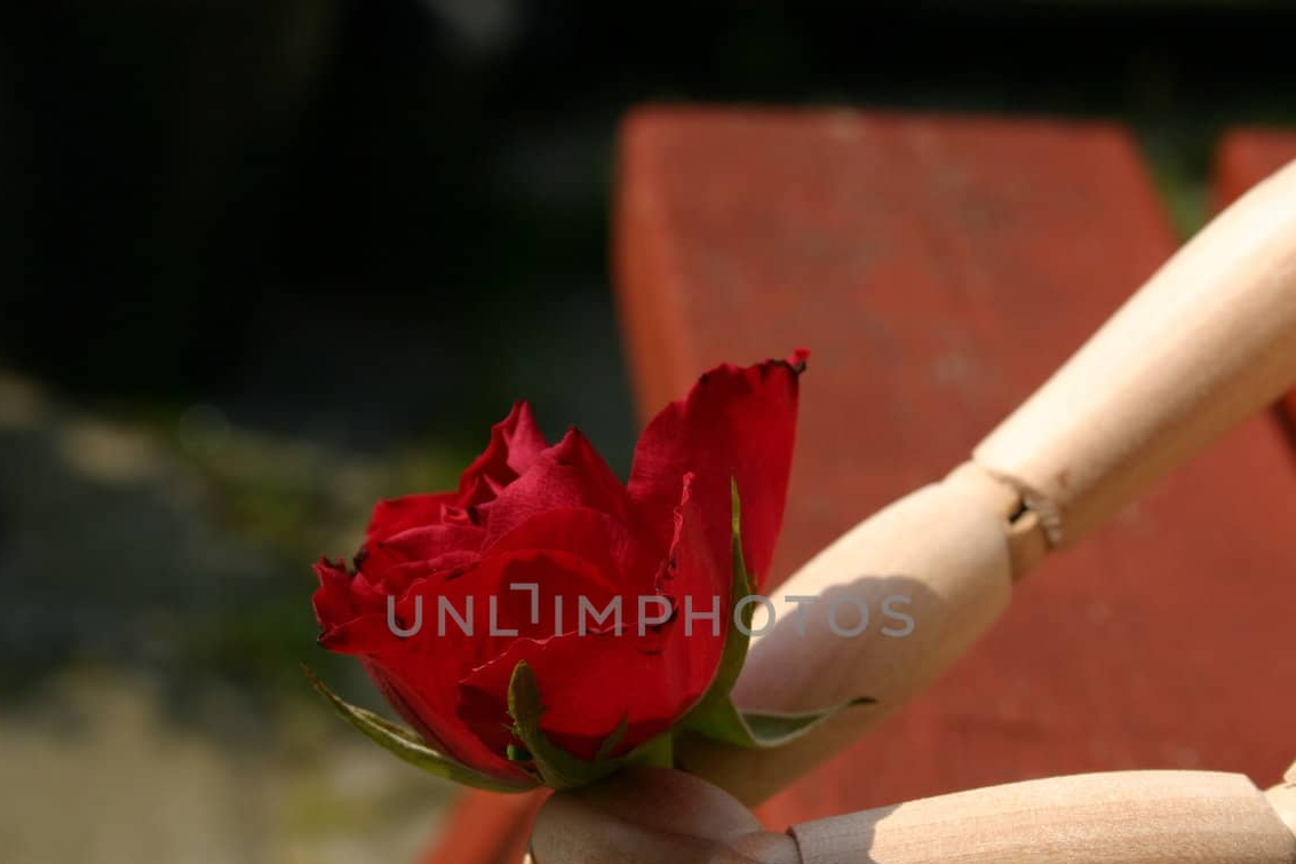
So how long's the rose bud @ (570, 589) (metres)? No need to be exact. 0.04
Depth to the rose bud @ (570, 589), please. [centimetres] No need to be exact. 22
